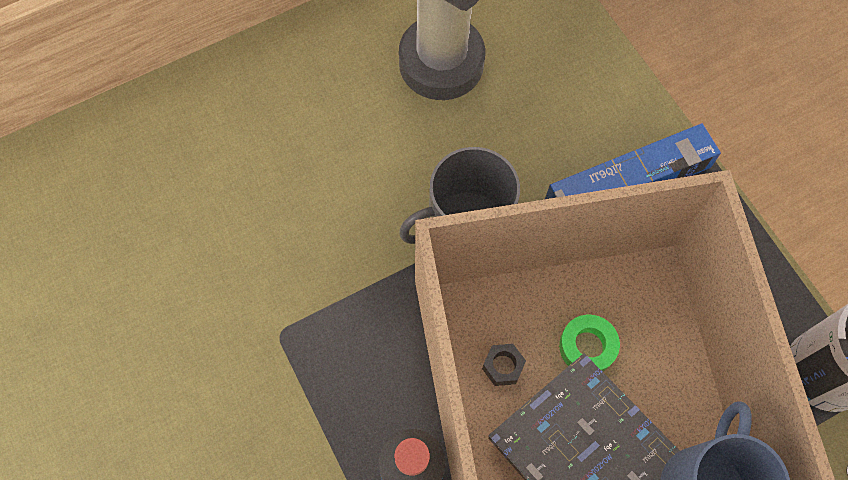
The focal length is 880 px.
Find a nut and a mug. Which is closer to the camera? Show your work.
Nut: at (506, 352), depth ≈ 91.9 cm
Mug: at (728, 454), depth ≈ 82.0 cm
Comparison: 82.0 < 91.9
Closer: mug
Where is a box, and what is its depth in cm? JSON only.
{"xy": [645, 164], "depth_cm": 97.9}
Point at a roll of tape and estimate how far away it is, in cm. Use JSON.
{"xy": [596, 329], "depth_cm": 92.7}
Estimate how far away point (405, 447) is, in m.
0.761
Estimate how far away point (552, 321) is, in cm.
94.8
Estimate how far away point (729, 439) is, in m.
0.757
